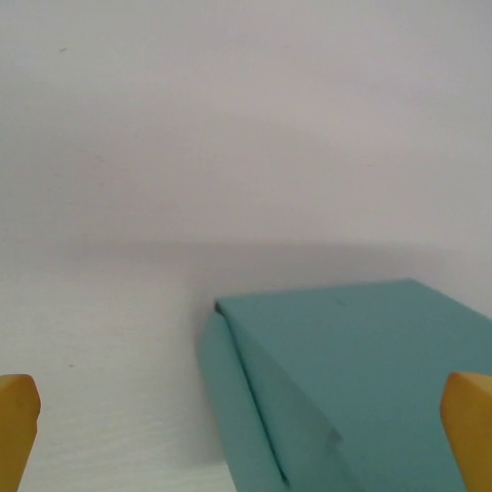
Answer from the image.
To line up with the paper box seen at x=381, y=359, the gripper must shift right.
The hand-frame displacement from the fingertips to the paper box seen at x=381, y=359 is 67 mm to the right, 52 mm down and 71 mm forward.
